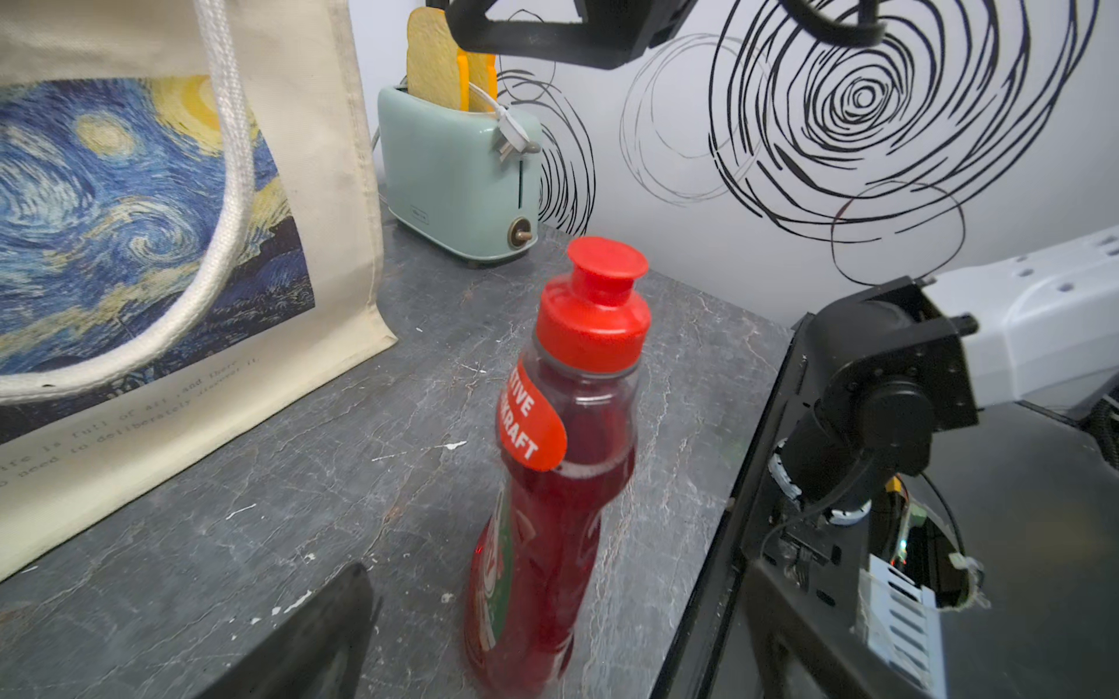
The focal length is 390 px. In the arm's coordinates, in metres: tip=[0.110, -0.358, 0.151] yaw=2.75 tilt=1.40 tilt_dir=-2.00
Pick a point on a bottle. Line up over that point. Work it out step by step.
Bottle: at (557, 484)
Going straight down, the gripper lands: below the image
Gap right in the image ≈ -0.001 m
Gap up in the image ≈ 0.020 m
Image right, in the arm's axes = (cos(yaw), sin(yaw)) = (cos(2.75), sin(2.75)) = (-0.924, 0.382)
Image up, in the arm's axes = (-sin(yaw), cos(yaw)) = (-0.382, -0.924)
Move = gap right × image right + gap up × image up = -0.001 × (-0.924, 0.382) + 0.020 × (-0.382, -0.924) = (-0.007, -0.019) m
New position = tip + move = (0.110, -0.358) + (-0.007, -0.019) = (0.103, -0.377) m
Length of the move = √((-0.007)² + (-0.019)²) = 0.02025 m
Lined up before moving (within 0.02 m)? 0.02025 ≥ 0.02, so no
